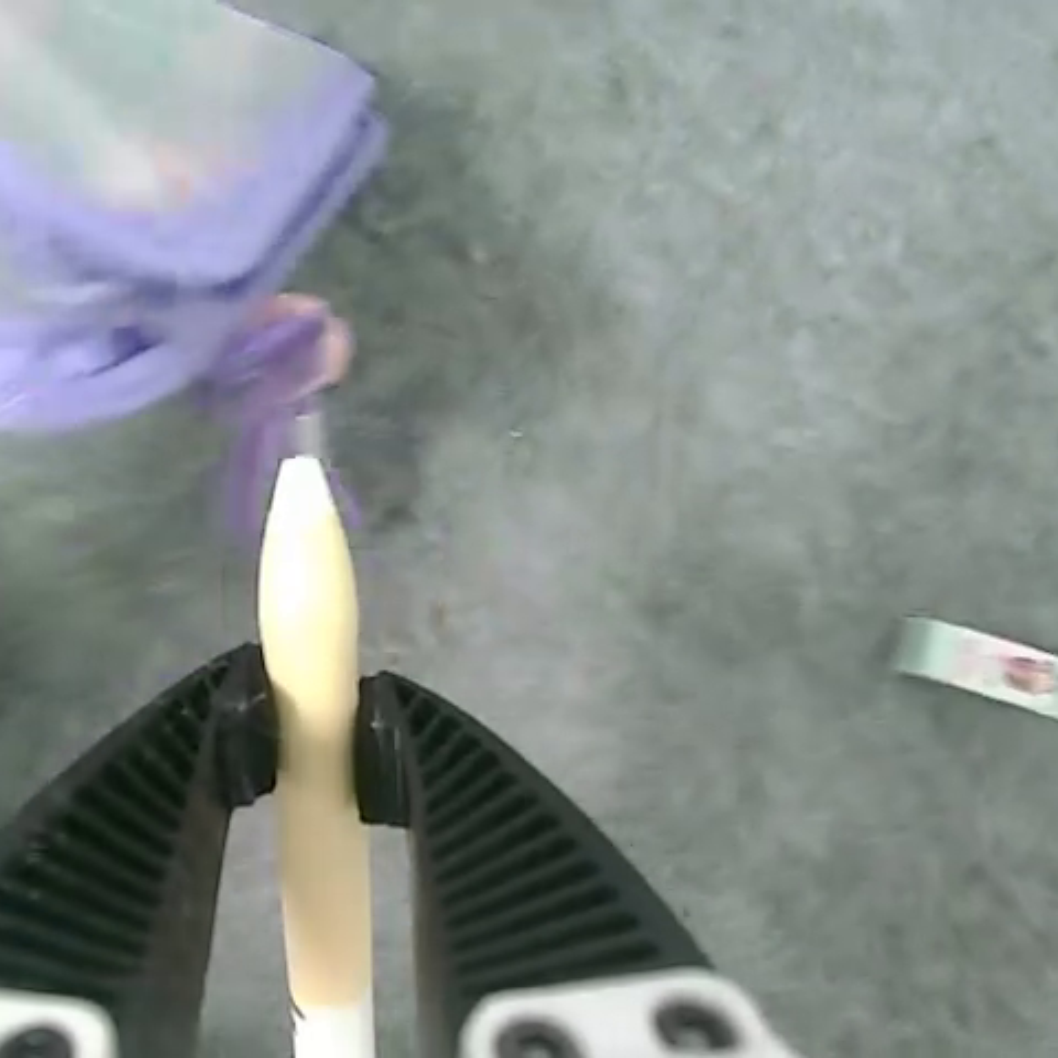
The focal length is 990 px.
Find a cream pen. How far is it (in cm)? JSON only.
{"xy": [314, 662], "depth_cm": 11.7}
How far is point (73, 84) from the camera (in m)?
0.286
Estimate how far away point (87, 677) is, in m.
0.286
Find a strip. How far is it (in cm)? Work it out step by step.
Position in the image: (981, 662)
Endpoints: (979, 695), (997, 636)
Apparent span = √((997 − 979)² + (695 − 636)²) = 62 px
Physical span ≈ 1.8 cm
Depth = focal length × physical span ÷ apparent span = 990 × 1.8 ÷ 62 = 28.7 cm
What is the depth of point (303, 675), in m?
0.117
